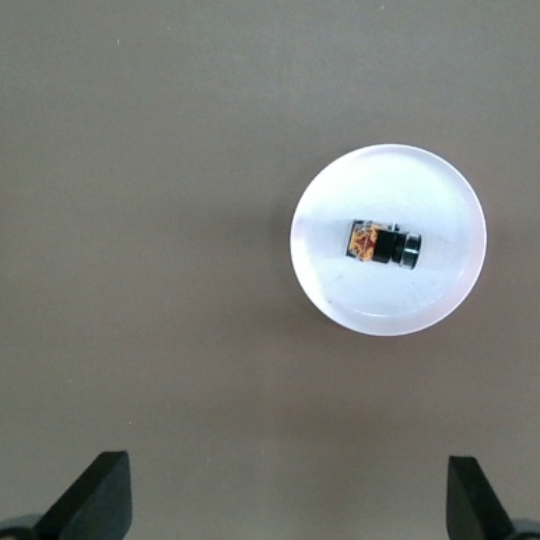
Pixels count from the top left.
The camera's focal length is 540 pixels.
The end effector points straight at the plate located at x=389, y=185 after shifting 0.071 m right and 0.101 m up.
The approach depth from the fingertips to the plate is about 0.363 m.
